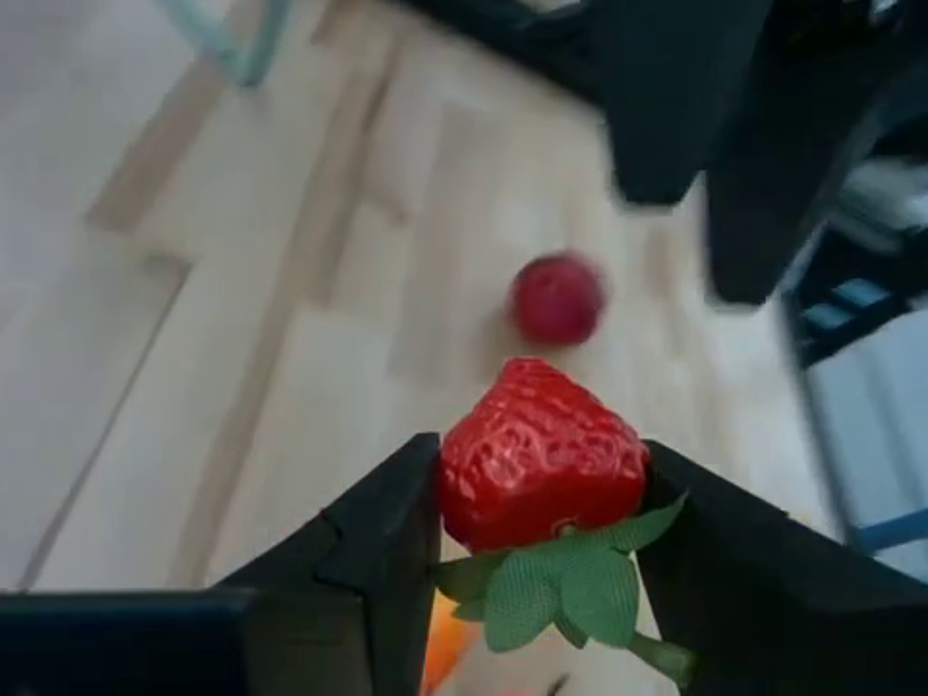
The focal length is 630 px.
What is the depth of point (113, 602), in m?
0.035
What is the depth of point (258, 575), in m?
0.061
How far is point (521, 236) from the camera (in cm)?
36.0
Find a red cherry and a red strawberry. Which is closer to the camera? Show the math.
Red cherry: at (555, 290), depth ≈ 28.9 cm
Red strawberry: at (542, 466), depth ≈ 8.4 cm
Depths: 8.4 < 28.9
Closer: red strawberry
